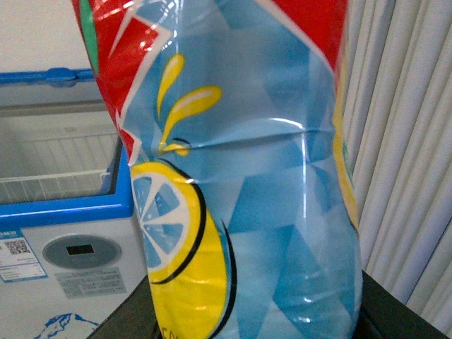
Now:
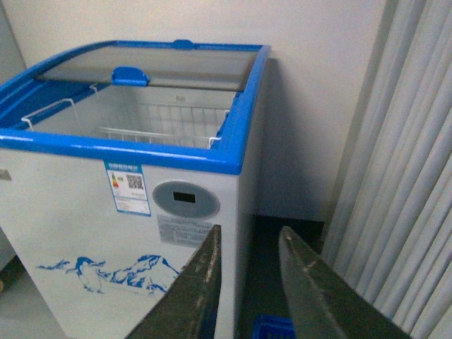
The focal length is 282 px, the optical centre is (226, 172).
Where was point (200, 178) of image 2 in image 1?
[92, 227]
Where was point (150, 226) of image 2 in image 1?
[49, 287]
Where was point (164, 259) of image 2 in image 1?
[76, 315]
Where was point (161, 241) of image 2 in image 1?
[67, 298]
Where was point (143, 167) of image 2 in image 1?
[23, 229]
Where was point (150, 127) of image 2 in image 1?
[42, 166]
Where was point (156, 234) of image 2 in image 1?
[59, 292]
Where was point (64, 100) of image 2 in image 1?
out of view
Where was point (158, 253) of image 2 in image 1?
[67, 311]
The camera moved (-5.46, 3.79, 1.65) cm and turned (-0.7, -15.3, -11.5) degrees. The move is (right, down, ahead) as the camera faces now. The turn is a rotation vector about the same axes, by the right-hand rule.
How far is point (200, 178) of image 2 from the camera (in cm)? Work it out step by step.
Same point in image 1: (92, 227)
Lens distortion: small
With the camera's turn undone = (92, 227) rotated by (0.7, 15.3, 11.5) degrees = (168, 201)
Shift in x = 168 - 200 = -32 px
Pixels from centre = 168 - 226 = -58 px
Depth = (focal length * move right - pixels from centre * move ahead) / shift = (282 * (-5.46) - (-58) * 1.65) / (-32) = (-1539.72 - (-95.7)) / (-32) = -1444.02 / (-32) = 45.1 cm
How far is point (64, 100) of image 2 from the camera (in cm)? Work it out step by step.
Same point in image 1: out of view, so can't triangulate
Estimated depth ~ 72.1 cm
